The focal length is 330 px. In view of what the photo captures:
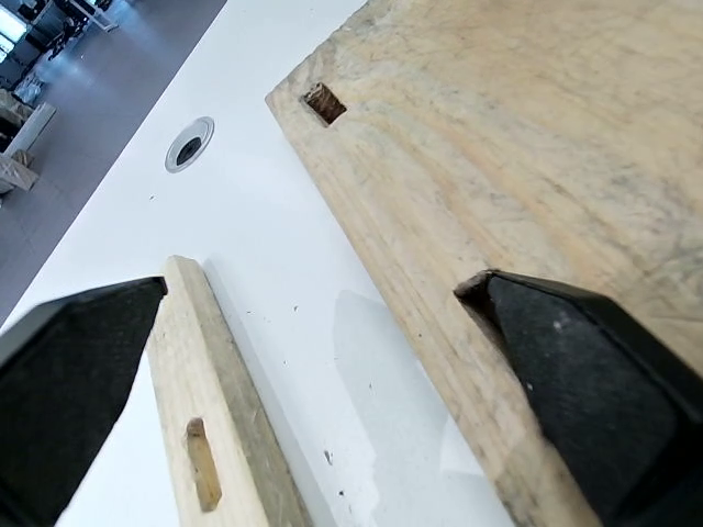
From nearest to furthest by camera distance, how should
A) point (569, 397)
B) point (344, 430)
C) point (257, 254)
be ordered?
point (569, 397)
point (344, 430)
point (257, 254)

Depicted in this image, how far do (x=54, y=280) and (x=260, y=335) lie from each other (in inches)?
10.45

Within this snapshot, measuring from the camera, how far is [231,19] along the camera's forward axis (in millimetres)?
356

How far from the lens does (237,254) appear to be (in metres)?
0.189

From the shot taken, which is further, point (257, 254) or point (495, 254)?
point (257, 254)

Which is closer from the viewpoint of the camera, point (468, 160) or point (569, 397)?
point (569, 397)

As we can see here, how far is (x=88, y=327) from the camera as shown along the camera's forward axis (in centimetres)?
6.7

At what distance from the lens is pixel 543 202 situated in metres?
0.098

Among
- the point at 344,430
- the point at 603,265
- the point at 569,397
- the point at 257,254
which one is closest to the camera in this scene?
the point at 569,397

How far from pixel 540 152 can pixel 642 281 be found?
0.048 metres

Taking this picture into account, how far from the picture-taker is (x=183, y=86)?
13.33 inches

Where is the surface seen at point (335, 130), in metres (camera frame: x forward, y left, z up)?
(0.142, 0.006, 0.063)

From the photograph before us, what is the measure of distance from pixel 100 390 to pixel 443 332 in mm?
82

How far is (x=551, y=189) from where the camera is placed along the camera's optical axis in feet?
0.324

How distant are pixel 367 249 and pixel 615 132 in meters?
0.081

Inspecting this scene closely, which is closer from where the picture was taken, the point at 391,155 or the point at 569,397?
the point at 569,397

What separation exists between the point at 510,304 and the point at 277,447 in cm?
10.0

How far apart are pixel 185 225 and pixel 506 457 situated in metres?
0.229

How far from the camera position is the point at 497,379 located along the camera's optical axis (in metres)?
0.083

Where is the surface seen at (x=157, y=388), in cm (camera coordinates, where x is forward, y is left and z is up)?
(14.9, 8.6, -4.9)

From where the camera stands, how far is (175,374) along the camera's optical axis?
14.8 cm

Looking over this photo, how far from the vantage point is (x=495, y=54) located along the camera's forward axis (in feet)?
0.416

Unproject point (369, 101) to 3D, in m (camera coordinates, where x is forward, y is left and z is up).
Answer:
(0.140, -0.008, 0.074)
